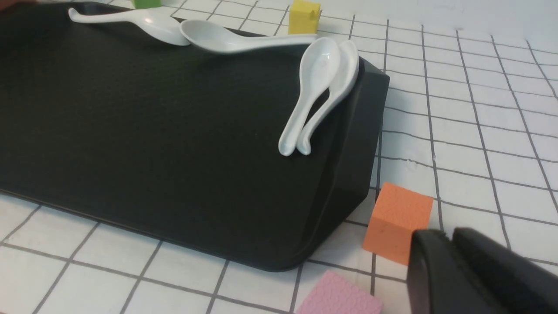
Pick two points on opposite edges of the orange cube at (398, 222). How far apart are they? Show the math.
Actual size ~ 5.0 cm
Edges: (386, 258), (410, 190)
Size in the image = sqrt((410 - 386)**2 + (258 - 190)**2) = 72 px
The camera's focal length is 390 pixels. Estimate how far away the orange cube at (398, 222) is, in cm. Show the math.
Depth = focal length * actual size / size in the image = 390 * 5.0 / 72 = 27.1 cm
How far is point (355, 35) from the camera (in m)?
0.557
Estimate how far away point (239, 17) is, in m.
0.577
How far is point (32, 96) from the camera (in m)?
0.398
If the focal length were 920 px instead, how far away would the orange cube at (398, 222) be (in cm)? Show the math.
Depth = focal length * actual size / size in the image = 920 * 5.0 / 72 = 63.9 cm
